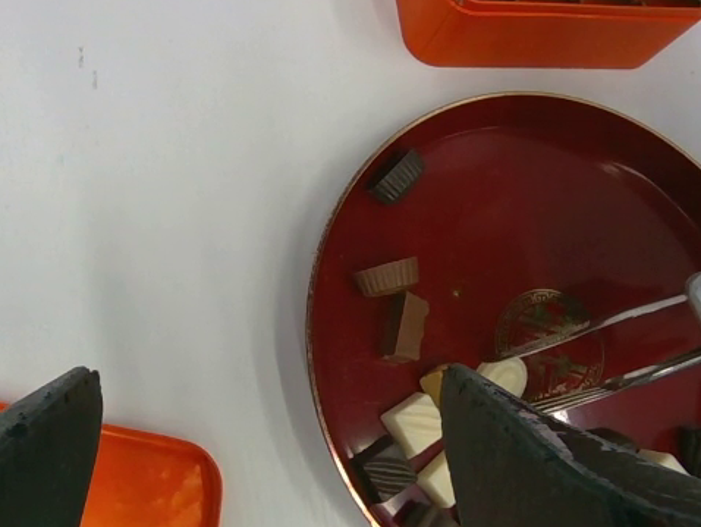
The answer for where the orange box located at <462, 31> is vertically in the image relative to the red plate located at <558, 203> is up.
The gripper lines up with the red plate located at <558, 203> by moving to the right.
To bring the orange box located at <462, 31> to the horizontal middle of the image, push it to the left.
